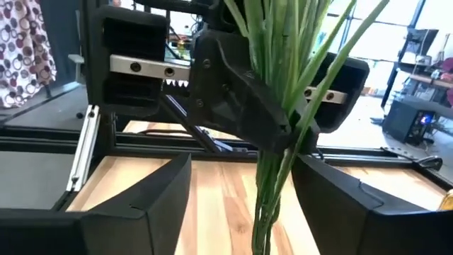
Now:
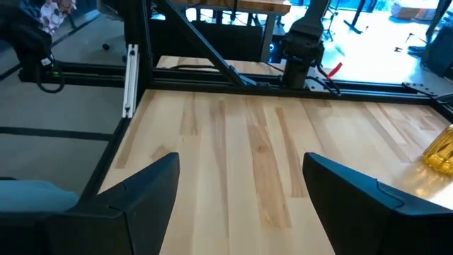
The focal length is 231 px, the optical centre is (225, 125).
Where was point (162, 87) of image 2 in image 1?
[125, 153]
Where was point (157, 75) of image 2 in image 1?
[120, 140]
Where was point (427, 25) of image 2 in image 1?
[380, 100]
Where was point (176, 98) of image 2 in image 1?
[140, 166]
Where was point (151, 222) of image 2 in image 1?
on the gripper
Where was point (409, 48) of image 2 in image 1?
[370, 118]
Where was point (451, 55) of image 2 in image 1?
[406, 125]
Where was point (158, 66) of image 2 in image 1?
[124, 131]
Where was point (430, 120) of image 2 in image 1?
[420, 184]
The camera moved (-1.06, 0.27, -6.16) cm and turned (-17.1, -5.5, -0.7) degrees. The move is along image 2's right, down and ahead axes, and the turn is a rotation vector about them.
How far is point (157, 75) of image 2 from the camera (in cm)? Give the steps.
Match in image 1: (120, 140)
Lens distortion: small
Without the rotation = (120, 140) rotated by (17.1, 5.5, 0.7) degrees = (144, 70)
Disparity in x = 144 − 157 = -13 px
Pixels from centre = 144 − 225 = -81 px
Depth = (focal length × move right − pixels from centre × move ahead) ÷ disparity = (231 × (-1.06) − (-81) × (-6.16)) ÷ (-13) = (-244.86 − 498.96) ÷ (-13) = -743.82 ÷ (-13) = 57.2 cm
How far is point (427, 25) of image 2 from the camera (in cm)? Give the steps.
Match in image 1: (380, 100)
Lens distortion: small
Without the rotation = (380, 100) rotated by (17.1, 5.5, 0.7) degrees = (431, 23)
Disparity in x = 431 − 427 = 4 px, too small to triangulate
Estimated depth ≈ 366.9 cm
